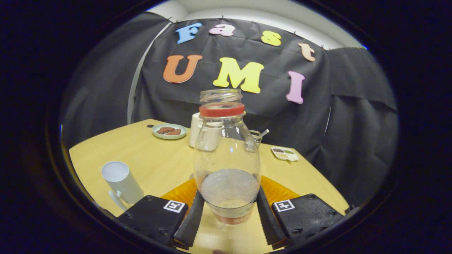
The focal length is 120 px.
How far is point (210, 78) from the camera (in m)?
0.764
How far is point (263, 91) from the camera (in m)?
0.759
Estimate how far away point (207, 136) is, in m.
0.084
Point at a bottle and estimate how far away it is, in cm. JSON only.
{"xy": [226, 162], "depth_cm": 8.1}
